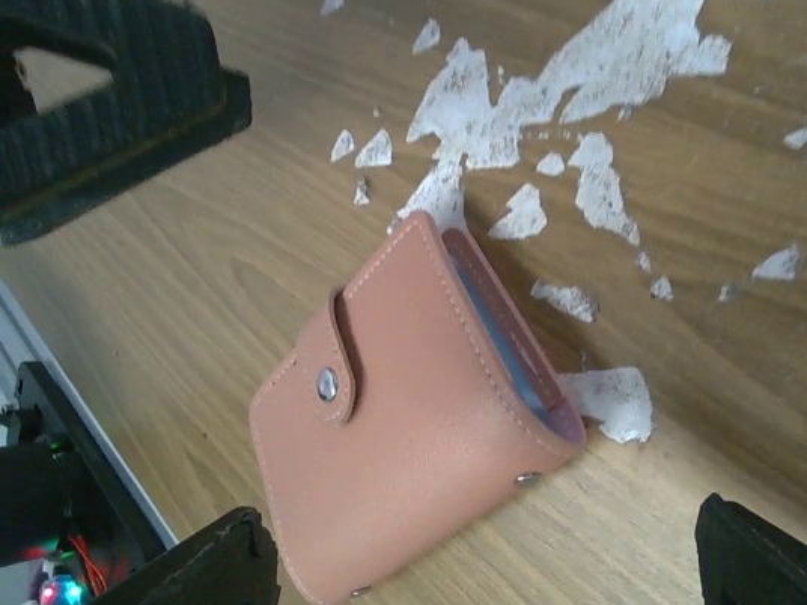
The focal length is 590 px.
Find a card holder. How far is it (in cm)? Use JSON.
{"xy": [407, 425], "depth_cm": 15.2}
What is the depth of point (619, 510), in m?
0.142
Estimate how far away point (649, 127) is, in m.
0.137
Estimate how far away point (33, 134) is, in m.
0.088
